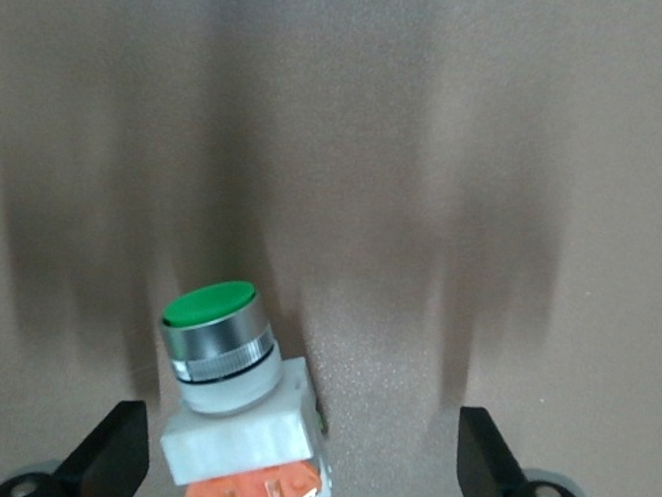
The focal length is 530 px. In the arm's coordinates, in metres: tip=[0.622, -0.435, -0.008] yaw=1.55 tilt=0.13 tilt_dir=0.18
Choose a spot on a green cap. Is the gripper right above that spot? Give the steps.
Green cap: at (210, 303)
Where the gripper would land: (304, 447)
Offset right in the image ≈ -0.021 m
Offset up in the image ≈ 0.054 m
Image right, in the arm's axes = (cos(yaw), sin(yaw)) = (cos(1.55), sin(1.55)) = (0.021, 1.000)
Image up, in the arm's axes = (-sin(yaw), cos(yaw)) = (-1.000, 0.021)
Move = offset right × image right + offset up × image up = -0.021 × (0.021, 1.000) + 0.054 × (-1.000, 0.021) = (-0.054, -0.020) m
New position = tip + move = (0.622, -0.435) + (-0.054, -0.020) = (0.568, -0.455) m
Distance to move = √((-0.054)² + (-0.020)²) = 0.058 m
Lined up (within 0.02 m)? 0.058 ≥ 0.02, so no
